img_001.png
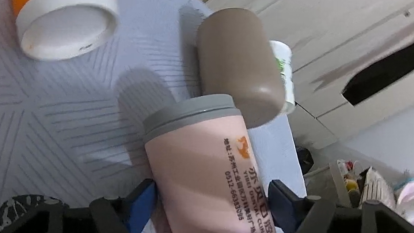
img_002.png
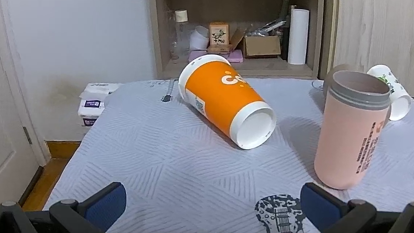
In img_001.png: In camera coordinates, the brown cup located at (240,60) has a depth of 224 mm.
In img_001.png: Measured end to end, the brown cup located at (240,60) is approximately 121 mm.
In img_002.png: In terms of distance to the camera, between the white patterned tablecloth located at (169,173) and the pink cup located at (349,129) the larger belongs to the white patterned tablecloth.
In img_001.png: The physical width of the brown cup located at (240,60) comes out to 73 mm.
